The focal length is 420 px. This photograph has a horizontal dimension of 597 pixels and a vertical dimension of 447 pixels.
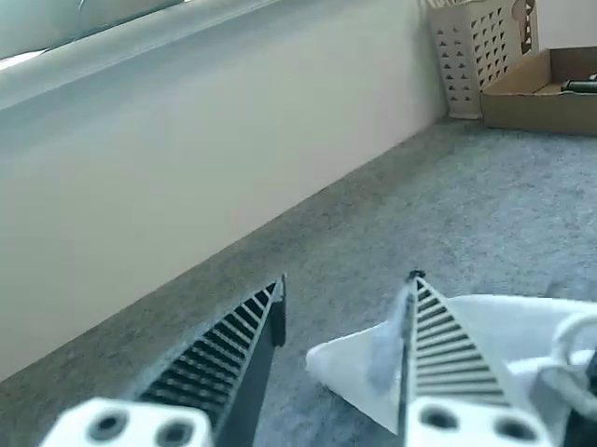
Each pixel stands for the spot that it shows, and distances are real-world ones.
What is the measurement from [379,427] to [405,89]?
48.8 centimetres

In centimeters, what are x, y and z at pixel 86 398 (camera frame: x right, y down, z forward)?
(-19.1, 15.7, 38.1)

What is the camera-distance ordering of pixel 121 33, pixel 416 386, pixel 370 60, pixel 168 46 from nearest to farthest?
pixel 416 386
pixel 121 33
pixel 168 46
pixel 370 60

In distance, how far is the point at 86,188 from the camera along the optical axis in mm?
438

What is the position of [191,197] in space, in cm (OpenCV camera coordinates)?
(-12.7, -3.1, 50.0)

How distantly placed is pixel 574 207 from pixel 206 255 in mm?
394

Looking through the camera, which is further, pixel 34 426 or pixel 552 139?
pixel 552 139

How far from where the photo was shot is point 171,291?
48.9 centimetres

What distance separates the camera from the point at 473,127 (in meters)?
0.589

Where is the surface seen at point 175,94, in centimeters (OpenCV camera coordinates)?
(-13.2, -14.0, 45.6)

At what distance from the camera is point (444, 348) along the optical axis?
0.094 m

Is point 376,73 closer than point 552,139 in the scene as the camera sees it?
No

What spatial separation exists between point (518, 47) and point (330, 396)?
0.547 metres

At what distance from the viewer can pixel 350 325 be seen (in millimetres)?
345

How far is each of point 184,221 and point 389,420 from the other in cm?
33.6

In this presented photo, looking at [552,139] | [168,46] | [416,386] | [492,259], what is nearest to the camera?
[416,386]

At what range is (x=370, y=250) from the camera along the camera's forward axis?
42.3cm

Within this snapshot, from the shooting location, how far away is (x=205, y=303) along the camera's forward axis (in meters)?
0.445

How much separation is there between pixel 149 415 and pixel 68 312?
0.453 metres

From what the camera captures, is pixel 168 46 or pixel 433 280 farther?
pixel 168 46

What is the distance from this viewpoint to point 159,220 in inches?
19.20

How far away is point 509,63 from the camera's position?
1.929 ft

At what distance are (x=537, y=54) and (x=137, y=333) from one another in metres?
0.643
